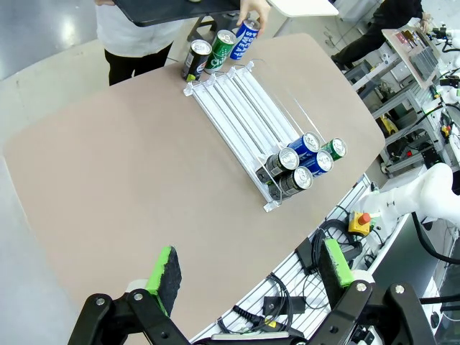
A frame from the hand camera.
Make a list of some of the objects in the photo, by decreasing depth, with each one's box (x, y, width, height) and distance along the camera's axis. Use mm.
- black computer monitor: [373, 215, 65, 83], 912 mm
- white can rack: [183, 60, 143, 152], 711 mm
- green soda can: [321, 138, 27, 23], 605 mm
- green soda can: [205, 30, 31, 44], 589 mm
- black soda can: [182, 40, 30, 42], 573 mm
- black soda can: [269, 166, 44, 35], 559 mm
- black soda can: [256, 147, 43, 36], 551 mm

